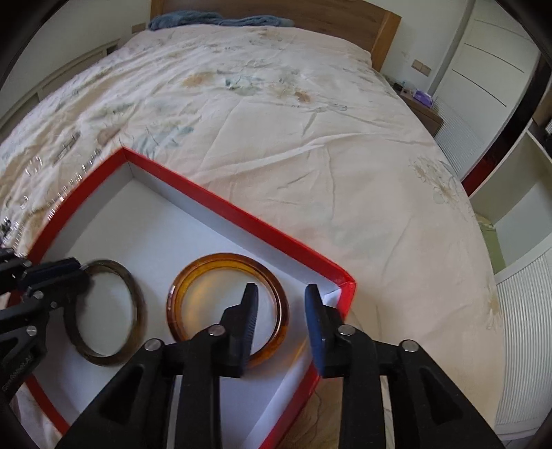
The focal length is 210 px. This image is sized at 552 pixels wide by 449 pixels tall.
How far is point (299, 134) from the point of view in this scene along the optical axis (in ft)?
0.716

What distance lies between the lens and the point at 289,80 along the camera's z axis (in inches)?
13.77

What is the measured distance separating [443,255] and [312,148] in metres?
0.173

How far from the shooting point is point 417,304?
137 millimetres

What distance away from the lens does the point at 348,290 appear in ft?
0.374

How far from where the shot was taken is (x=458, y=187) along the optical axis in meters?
0.243

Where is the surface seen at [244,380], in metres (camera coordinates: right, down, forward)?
(-0.022, 0.087, 0.106)

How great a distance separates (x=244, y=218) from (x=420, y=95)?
1677mm

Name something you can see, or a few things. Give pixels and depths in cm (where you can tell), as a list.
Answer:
- amber bangle [227,257]
- box [240,213]: 12.3 cm
- dark bangle [138,310]

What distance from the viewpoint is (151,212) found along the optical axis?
0.484 feet

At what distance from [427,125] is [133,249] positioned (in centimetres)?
166.9

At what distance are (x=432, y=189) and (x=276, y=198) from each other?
0.652ft

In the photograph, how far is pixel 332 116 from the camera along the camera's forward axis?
0.271m

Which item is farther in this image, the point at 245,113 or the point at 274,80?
the point at 274,80

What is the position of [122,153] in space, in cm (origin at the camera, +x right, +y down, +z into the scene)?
(-13.2, -6.8, 13.1)

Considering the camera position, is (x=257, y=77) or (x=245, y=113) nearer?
(x=245, y=113)

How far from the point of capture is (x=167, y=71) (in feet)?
1.081

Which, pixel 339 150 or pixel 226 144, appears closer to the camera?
pixel 226 144
